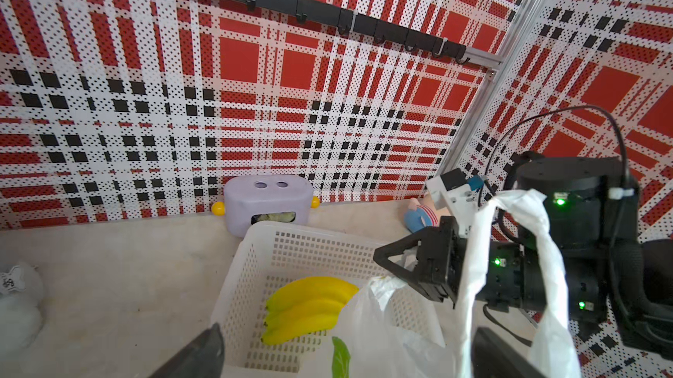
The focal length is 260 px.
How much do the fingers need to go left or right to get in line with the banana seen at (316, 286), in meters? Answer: 0.048 meters to the left
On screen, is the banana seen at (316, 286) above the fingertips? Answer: yes
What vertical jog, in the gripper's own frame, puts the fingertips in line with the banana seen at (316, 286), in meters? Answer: 0.246 meters down
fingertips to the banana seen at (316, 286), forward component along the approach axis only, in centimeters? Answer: 27.0 centimeters
